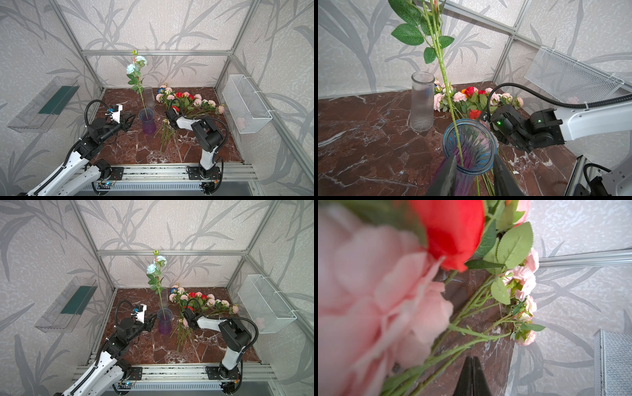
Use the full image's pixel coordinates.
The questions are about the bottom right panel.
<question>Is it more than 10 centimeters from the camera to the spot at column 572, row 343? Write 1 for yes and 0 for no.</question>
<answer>1</answer>
